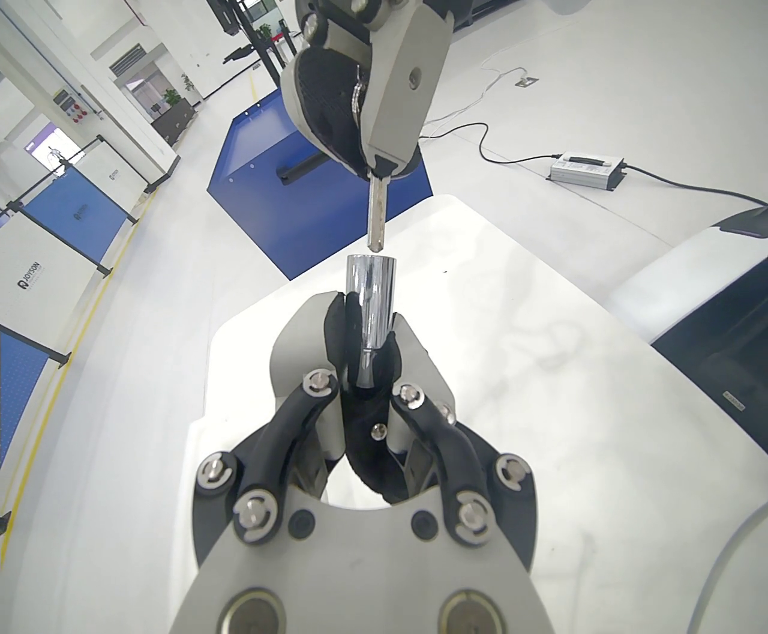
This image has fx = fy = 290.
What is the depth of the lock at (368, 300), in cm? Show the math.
Actual size ≈ 3.6 cm
Opposite edges: (365, 351), (371, 255)
Size in pixels = √((371 − 365)² + (351 − 255)²) = 96 px
Depth = focal length × actual size / size in pixels = 290 × 3.6 / 96 = 10.9 cm
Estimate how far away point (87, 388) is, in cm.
206.6
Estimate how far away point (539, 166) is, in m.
1.42
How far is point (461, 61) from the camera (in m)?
2.60
